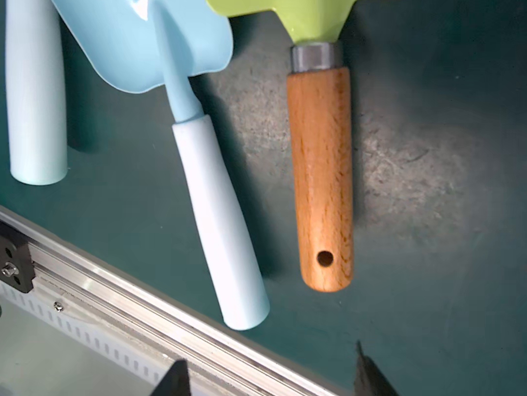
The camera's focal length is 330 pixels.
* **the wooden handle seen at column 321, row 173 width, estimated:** 0.02 m
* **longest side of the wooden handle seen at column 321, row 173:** 0.08 m
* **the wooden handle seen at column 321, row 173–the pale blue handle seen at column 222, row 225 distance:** 0.06 m
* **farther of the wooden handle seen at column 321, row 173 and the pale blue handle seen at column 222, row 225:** the pale blue handle
